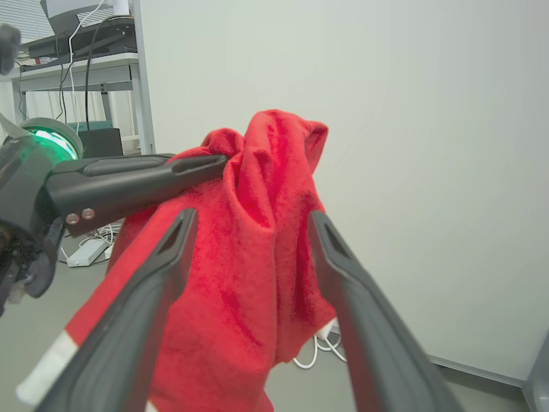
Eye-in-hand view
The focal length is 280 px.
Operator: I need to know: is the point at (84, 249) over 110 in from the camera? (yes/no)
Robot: no
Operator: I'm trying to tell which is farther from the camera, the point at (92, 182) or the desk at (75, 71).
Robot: the desk at (75, 71)
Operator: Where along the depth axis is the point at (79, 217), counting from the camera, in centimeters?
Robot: around 10.4 cm
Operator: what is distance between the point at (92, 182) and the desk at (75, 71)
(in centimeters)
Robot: around 118.7 cm
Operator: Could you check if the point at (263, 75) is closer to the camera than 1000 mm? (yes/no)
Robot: yes
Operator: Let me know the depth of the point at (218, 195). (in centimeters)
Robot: around 12.6 cm
